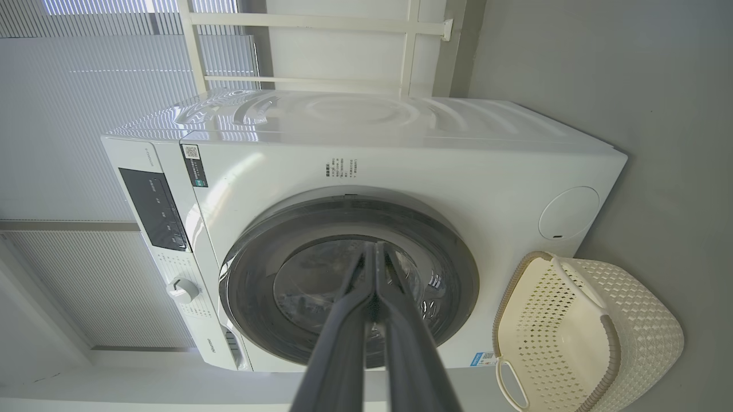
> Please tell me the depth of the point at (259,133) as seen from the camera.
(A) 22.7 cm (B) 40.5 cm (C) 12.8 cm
(B) 40.5 cm
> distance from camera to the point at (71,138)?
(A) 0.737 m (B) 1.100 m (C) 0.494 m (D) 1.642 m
(B) 1.100 m
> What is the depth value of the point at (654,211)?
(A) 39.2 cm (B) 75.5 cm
(A) 39.2 cm
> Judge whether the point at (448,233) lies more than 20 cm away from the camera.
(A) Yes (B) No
(A) Yes
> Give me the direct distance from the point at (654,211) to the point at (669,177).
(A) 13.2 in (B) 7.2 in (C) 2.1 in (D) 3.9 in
(C) 2.1 in
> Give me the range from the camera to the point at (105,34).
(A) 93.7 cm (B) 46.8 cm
(A) 93.7 cm
